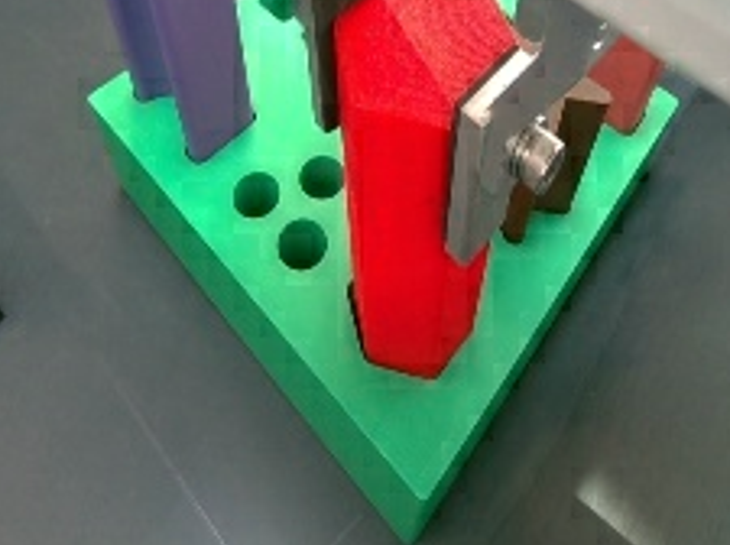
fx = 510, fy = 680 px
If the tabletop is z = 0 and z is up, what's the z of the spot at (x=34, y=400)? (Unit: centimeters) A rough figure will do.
0 cm
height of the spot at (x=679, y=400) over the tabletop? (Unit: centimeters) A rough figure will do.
7 cm
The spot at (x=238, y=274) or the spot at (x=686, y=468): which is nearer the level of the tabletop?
the spot at (x=238, y=274)
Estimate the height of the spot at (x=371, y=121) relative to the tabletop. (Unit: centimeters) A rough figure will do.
14 cm
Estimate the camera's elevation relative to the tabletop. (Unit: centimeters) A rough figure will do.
23 cm
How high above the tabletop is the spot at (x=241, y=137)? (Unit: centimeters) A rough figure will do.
5 cm
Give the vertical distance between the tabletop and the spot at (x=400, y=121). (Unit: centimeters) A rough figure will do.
15 cm
